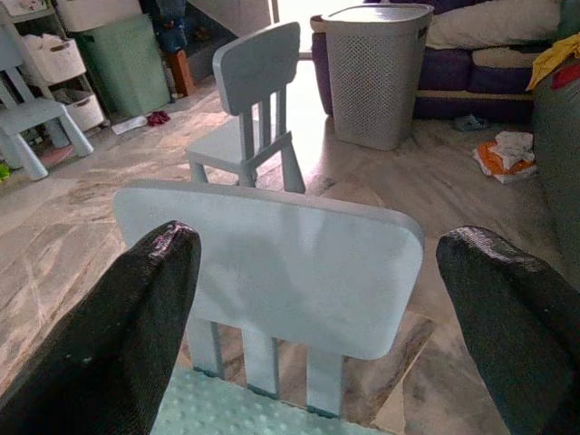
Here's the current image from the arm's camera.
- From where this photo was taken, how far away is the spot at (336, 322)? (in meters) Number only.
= 0.408
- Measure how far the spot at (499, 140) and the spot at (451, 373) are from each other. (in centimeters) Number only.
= 94.0
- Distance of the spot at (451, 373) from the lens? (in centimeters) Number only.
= 86.4
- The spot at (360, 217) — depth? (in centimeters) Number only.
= 34.1
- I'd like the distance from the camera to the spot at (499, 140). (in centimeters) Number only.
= 140.3
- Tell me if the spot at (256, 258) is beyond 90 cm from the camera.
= Nope
